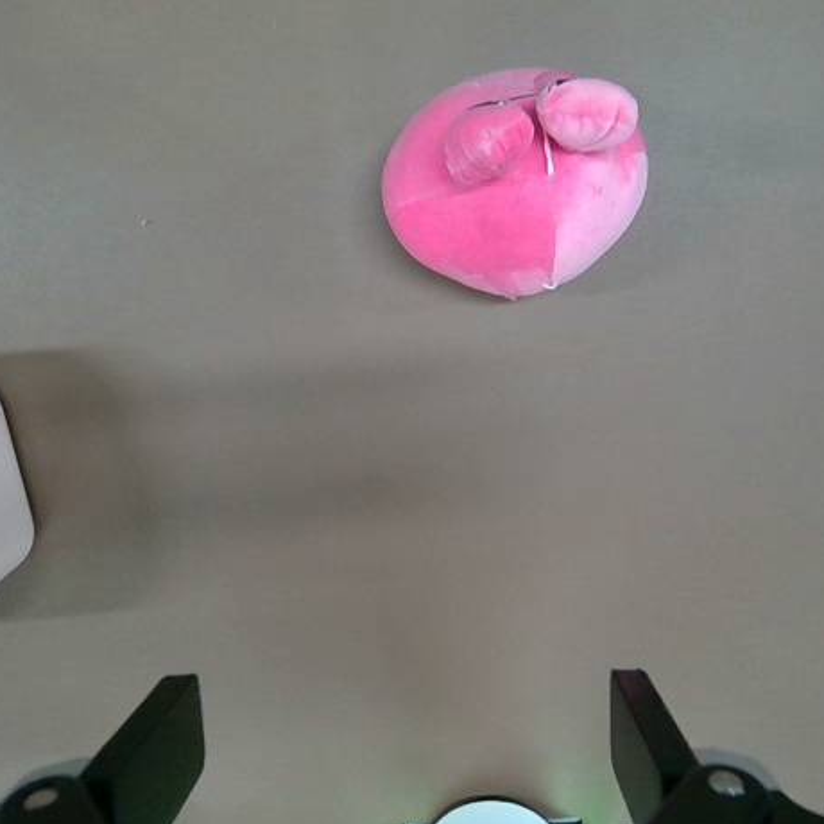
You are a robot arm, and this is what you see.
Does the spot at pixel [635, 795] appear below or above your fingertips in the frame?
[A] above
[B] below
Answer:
B
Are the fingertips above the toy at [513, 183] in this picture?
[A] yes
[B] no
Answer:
B
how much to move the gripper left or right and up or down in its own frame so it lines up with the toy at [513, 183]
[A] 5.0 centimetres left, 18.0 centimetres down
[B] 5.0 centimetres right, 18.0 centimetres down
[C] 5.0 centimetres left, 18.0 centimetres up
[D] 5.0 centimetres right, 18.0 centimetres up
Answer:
D
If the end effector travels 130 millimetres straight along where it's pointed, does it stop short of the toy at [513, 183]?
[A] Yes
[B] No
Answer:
A
